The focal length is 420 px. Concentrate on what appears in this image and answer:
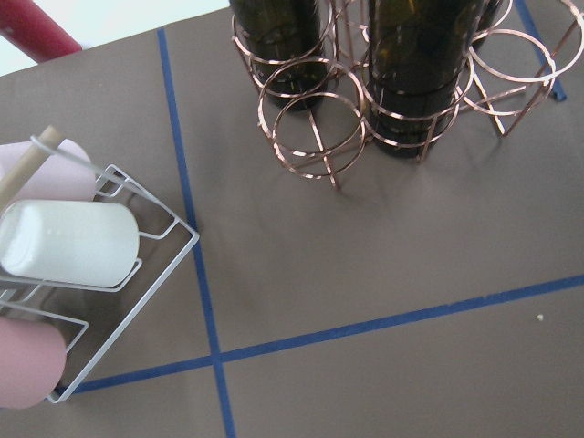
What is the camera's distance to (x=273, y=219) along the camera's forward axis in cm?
44.6

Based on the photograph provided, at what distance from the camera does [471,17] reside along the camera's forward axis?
0.26 m

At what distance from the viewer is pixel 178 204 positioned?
1.526 ft

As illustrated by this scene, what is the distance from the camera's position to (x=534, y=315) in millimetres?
390

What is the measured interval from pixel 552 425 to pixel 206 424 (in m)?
0.32

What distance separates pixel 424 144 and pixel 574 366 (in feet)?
0.78

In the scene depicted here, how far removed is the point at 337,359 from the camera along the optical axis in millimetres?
408

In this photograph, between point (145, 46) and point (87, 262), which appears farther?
point (145, 46)

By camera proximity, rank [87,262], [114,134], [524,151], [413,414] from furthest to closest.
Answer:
[114,134] → [524,151] → [413,414] → [87,262]

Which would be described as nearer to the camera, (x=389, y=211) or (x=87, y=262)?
(x=87, y=262)

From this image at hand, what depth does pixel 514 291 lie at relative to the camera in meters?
0.40

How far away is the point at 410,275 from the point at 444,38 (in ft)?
0.72

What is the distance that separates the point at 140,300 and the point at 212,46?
0.30m

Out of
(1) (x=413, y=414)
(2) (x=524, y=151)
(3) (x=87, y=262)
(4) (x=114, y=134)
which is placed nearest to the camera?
(3) (x=87, y=262)

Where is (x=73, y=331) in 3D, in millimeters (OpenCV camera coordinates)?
(-234, 118, 452)

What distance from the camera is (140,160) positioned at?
483 mm

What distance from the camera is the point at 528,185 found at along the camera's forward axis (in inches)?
16.28

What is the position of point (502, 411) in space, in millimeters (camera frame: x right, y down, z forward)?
(188, 170, 378)

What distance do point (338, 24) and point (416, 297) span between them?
0.31m

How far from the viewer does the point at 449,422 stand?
15.07 inches

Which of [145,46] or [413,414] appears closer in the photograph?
[413,414]

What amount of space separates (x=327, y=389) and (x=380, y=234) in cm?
15.8

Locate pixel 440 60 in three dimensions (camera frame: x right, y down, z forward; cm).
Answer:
(10.3, -11.2, 29.5)
